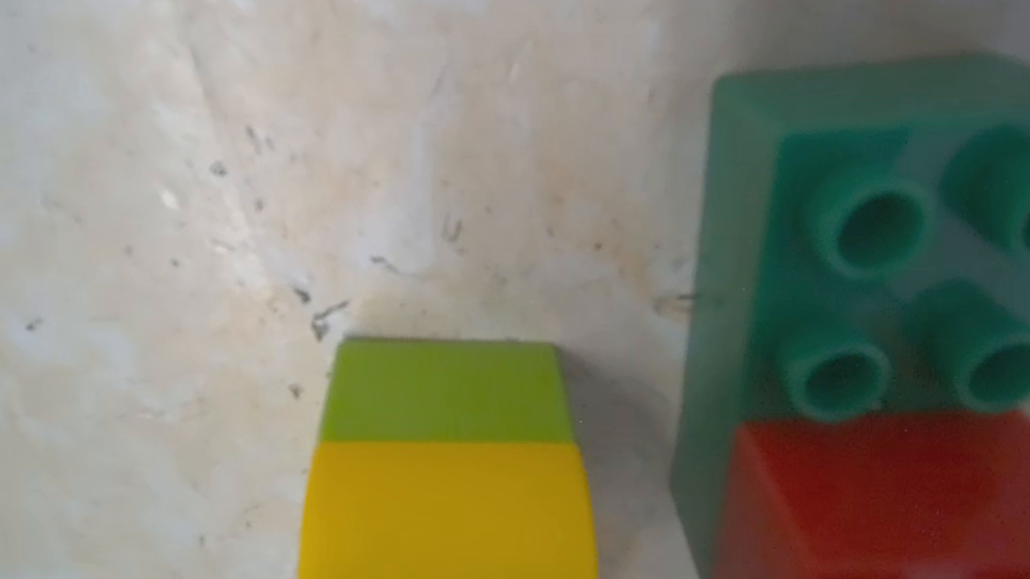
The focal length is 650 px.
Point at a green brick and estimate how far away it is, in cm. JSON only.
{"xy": [413, 391], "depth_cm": 8.5}
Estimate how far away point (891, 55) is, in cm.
7.1
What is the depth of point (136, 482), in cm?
10.8
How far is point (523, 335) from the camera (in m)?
0.09
